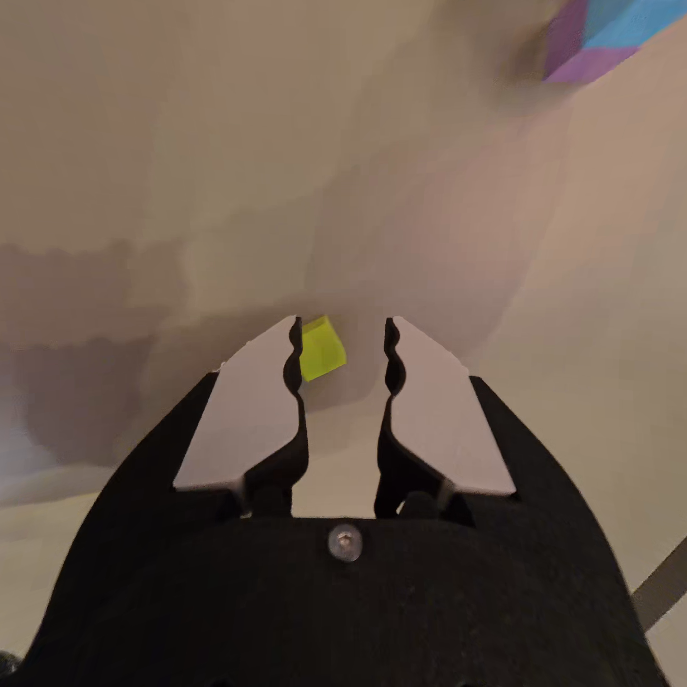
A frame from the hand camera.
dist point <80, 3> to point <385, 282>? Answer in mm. 193mm
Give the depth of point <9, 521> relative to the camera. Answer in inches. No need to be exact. 8in
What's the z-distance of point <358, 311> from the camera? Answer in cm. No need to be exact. 18cm
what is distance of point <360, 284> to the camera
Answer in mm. 174mm
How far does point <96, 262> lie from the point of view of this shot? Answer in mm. 164mm
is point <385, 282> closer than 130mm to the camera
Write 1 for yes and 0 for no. 0
